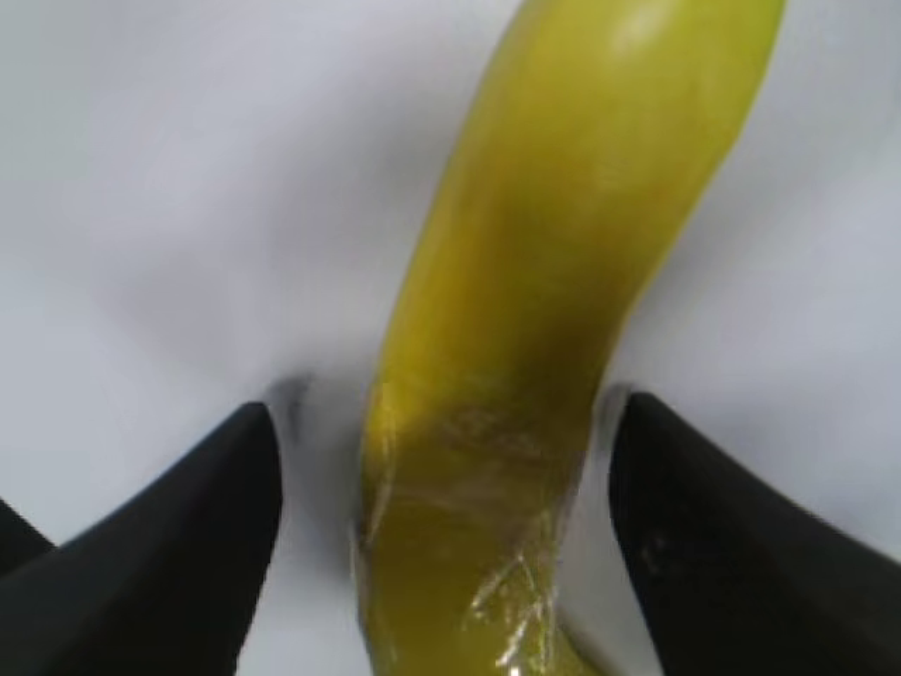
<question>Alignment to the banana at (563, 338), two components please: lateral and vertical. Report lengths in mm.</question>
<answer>The gripper is lined up with the banana at (563, 338) once it moves 20 mm right and 20 mm up.</answer>
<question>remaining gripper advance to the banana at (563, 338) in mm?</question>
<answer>In the gripper's forward direction, the gap from the tips to the banana at (563, 338) measures 5 mm.</answer>
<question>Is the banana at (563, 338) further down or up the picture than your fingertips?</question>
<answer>The banana at (563, 338) is further up in the picture.</answer>
